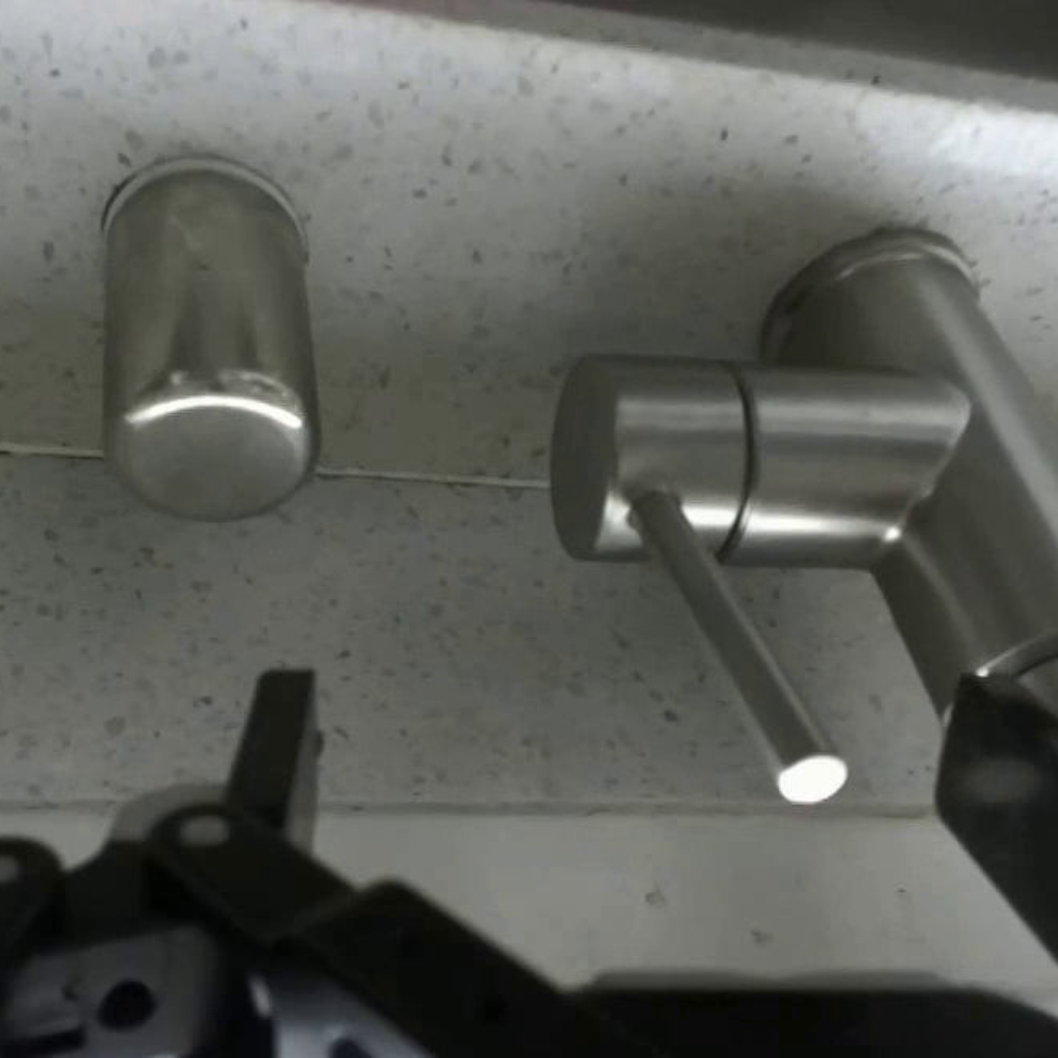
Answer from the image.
Range to the short metal cylinder? Reply in plain English.
I'd say 219 mm.
Range to the thin metal rod? Reply in plain English.
I'd say 196 mm.
Would the short metal cylinder go between two walls 30 mm apart?
No.
Work out how long the short metal cylinder is. Reply in plain English.
About 79 mm.
